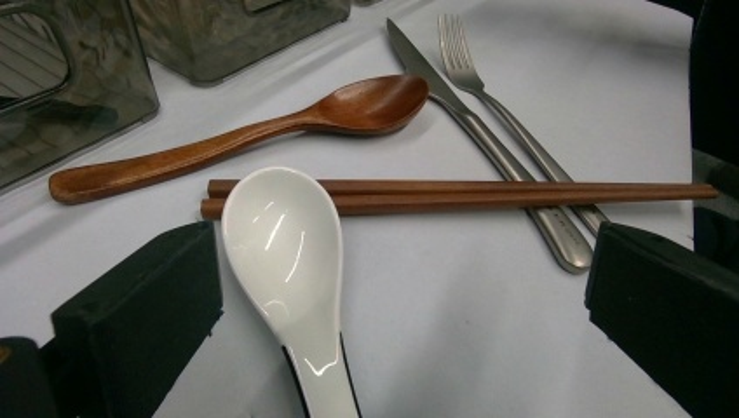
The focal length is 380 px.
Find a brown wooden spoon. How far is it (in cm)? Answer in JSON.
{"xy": [373, 107], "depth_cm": 20.5}
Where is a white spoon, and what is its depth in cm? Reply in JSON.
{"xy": [281, 225], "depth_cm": 14.3}
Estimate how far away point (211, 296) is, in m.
0.08
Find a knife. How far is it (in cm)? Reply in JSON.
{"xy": [570, 248], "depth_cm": 16.9}
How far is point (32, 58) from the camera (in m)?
0.14
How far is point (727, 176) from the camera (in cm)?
115.0
